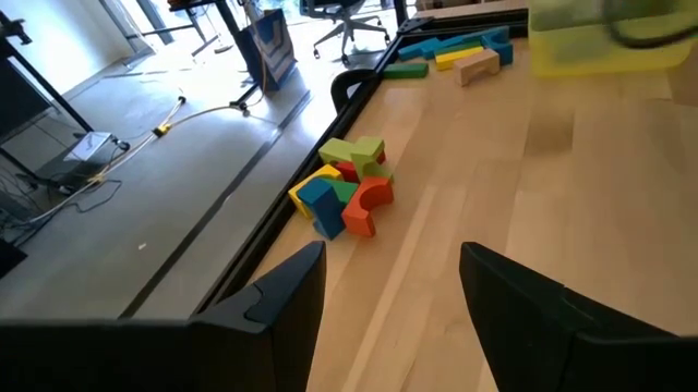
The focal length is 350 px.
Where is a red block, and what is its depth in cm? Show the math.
Location: (372, 196)
Endpoints: (353, 232), (382, 178)
Apparent size = sqrt((382 - 353)^2 + (232 - 178)^2) = 61 px
Actual size ≈ 6.8 cm
Depth = focal length * actual size / apparent size = 350 * 6.8 / 61 = 39.0 cm
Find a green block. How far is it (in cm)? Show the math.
Location: (398, 71)
Endpoints: (384, 71), (428, 71)
Apparent size = 428 - 384 = 44 px
Actual size ≈ 7.6 cm
Depth = focal length * actual size / apparent size = 350 * 7.6 / 44 = 60.5 cm
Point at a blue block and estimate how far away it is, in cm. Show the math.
Location: (316, 194)
Endpoints: (307, 182), (340, 232)
Apparent size = sqrt((340 - 307)^2 + (232 - 182)^2) = 60 px
Actual size ≈ 6.6 cm
Depth = focal length * actual size / apparent size = 350 * 6.6 / 60 = 38.5 cm
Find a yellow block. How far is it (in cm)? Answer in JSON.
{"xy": [447, 59], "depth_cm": 57.3}
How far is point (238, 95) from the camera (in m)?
2.99
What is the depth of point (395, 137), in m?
0.48
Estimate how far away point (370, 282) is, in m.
0.33
